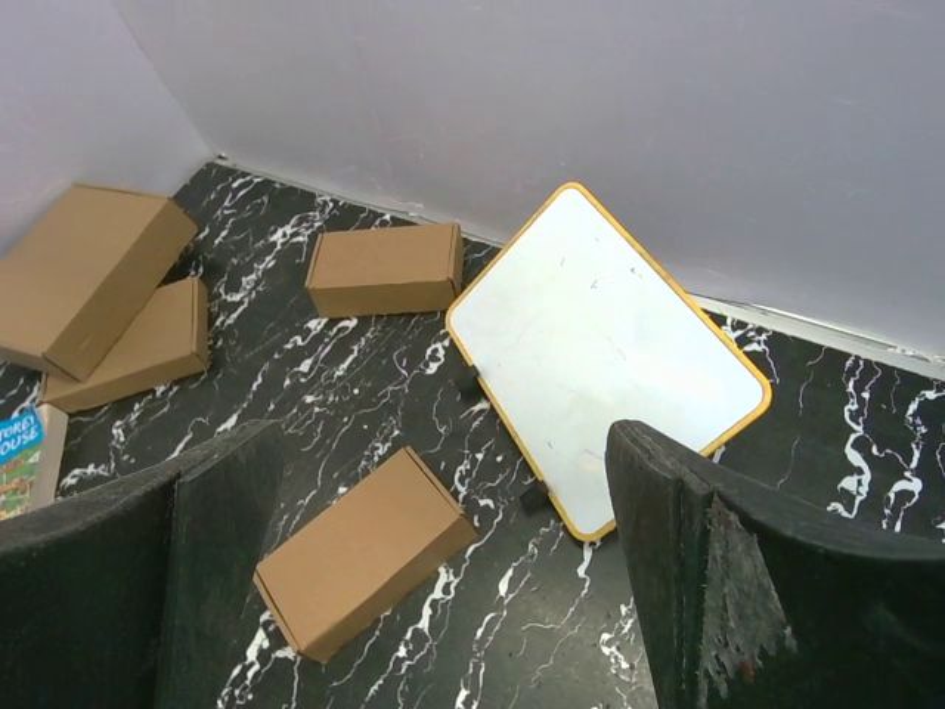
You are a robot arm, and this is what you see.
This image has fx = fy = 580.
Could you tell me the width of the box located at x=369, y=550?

From the image, the width of the box located at x=369, y=550 is estimated at 10.5 centimeters.

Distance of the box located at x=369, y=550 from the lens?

In camera coordinates, the box located at x=369, y=550 has a depth of 51.6 centimeters.

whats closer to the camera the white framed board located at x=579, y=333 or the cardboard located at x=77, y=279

Of the cardboard located at x=77, y=279 and the white framed board located at x=579, y=333, the one nearer the lens is the white framed board.

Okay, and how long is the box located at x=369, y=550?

The length of the box located at x=369, y=550 is about 18.2 centimeters.

